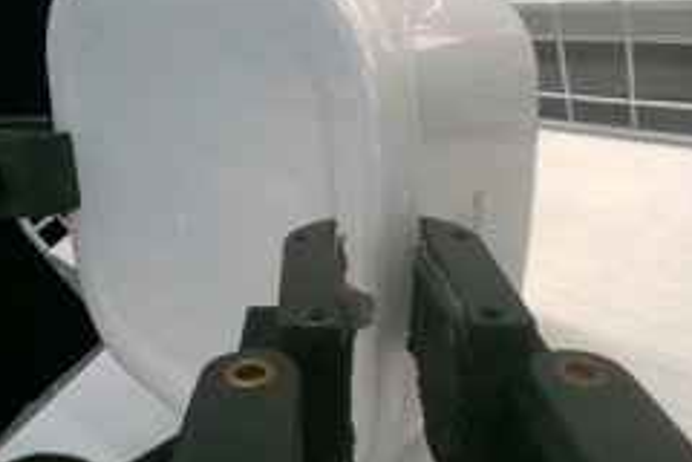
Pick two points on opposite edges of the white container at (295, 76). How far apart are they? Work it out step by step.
Actual size ~ 14.4 cm
Opposite edges: (72, 238), (530, 181)
Size in the image = sqrt((530 - 72)**2 + (238 - 181)**2) = 462 px
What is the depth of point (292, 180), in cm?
13.4
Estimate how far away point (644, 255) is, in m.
0.188
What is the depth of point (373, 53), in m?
0.102
